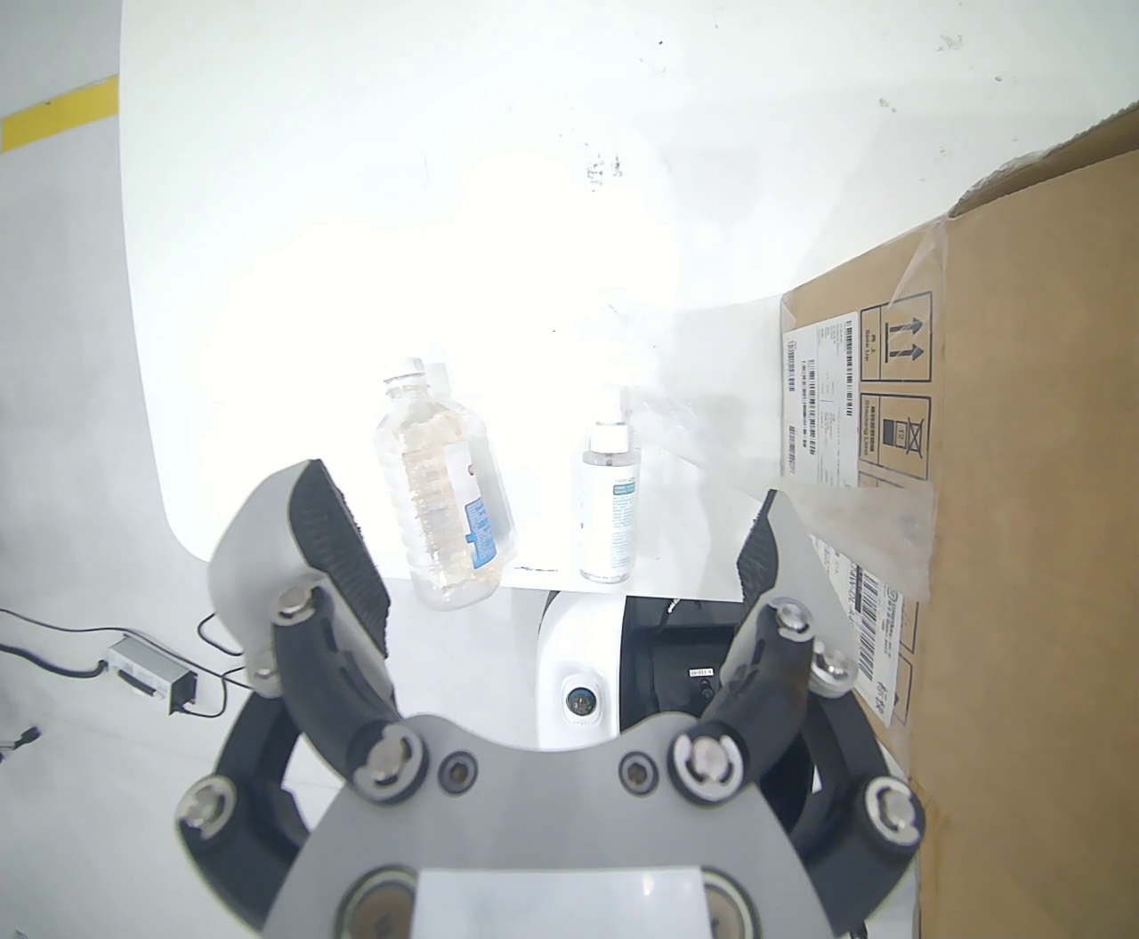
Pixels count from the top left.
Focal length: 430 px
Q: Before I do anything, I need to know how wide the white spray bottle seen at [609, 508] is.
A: Approx. 4 cm.
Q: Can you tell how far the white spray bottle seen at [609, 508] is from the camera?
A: Approx. 30 cm.
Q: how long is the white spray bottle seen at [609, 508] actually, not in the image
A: Approx. 14 cm.
